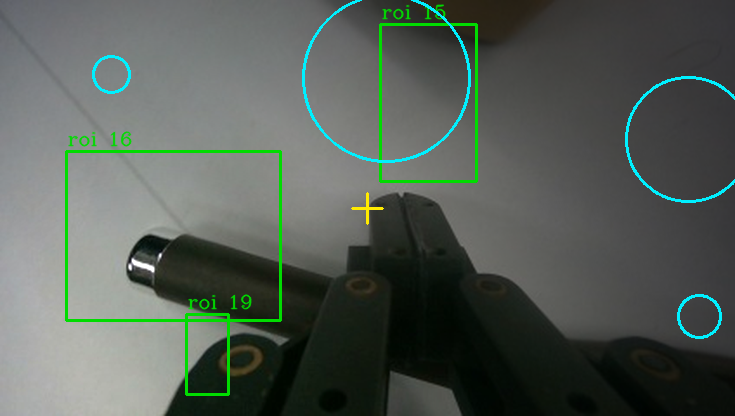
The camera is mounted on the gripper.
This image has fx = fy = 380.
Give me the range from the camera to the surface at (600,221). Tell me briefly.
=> Somewhere near 10.9 cm.
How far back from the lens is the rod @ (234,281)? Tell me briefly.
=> About 10.0 cm from the camera.
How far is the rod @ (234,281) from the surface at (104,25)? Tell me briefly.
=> Looks like 10.4 cm.
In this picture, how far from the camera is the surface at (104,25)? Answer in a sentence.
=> It's roughly 12.9 cm from the lens.
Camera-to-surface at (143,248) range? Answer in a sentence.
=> It's roughly 11.0 cm from the lens.
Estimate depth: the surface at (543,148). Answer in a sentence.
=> The camera is 11.3 cm from the surface at (543,148).
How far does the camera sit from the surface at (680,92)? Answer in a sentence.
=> The depth is 11.1 cm.
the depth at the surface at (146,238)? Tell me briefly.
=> Approximately 11.3 cm.
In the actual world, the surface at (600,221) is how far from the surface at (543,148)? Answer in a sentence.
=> It's about 2.7 cm.
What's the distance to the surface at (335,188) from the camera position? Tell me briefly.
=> Looks like 11.6 cm.
